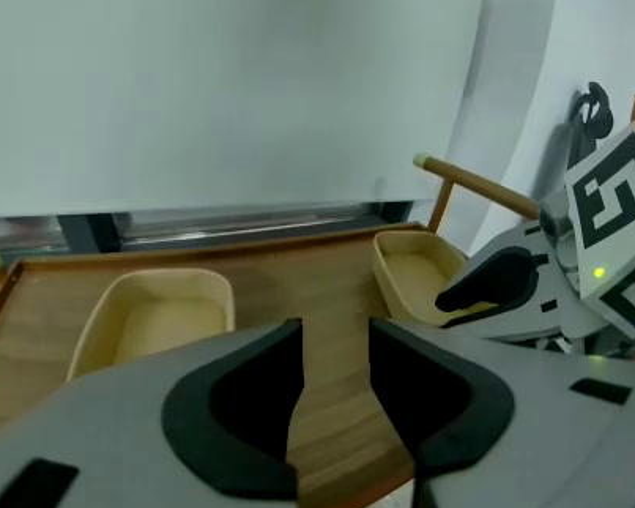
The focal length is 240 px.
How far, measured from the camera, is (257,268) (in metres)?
0.308

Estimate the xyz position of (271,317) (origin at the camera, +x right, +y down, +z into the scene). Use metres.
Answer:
(-0.048, 0.068, 0.256)

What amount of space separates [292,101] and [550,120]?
2.486 feet

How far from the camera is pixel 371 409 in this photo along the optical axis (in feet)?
0.621

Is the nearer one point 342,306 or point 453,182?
point 342,306

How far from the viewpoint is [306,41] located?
0.296 meters

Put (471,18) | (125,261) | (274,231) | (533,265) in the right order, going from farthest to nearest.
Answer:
(274,231), (471,18), (125,261), (533,265)

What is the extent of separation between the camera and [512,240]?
161 mm

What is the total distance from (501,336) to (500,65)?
0.623m

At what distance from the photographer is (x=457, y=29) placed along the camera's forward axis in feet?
1.071

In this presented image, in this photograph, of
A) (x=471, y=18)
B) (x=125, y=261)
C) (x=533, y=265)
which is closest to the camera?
(x=533, y=265)

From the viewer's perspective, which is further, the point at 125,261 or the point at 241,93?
the point at 241,93

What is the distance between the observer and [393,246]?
35.3cm

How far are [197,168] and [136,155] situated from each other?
11.2 centimetres

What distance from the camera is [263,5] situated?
24.0 centimetres

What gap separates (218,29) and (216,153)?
0.208 meters

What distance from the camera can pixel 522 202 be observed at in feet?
0.827

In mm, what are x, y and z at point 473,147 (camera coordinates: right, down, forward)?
(411, -265, 504)

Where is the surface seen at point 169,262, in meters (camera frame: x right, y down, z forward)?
(-0.186, 0.017, 0.281)

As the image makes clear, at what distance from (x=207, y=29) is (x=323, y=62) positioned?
0.202 metres

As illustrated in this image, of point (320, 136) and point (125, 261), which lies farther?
point (320, 136)

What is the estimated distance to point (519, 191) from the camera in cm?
57.8

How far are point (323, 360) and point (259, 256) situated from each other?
164 millimetres
